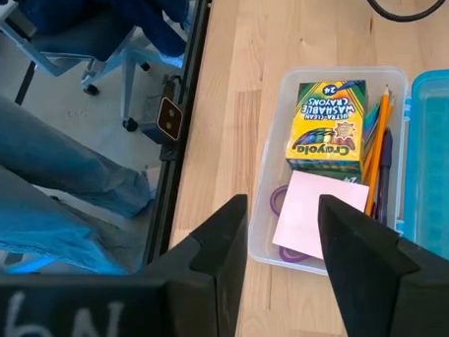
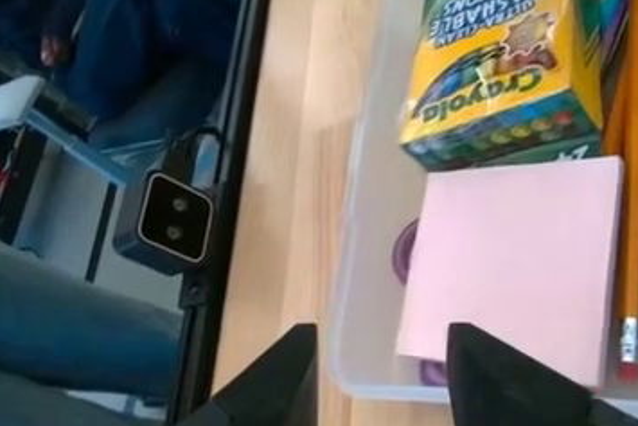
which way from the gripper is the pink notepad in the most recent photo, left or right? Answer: Right
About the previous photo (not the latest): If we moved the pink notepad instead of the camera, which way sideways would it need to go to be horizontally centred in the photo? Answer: Left
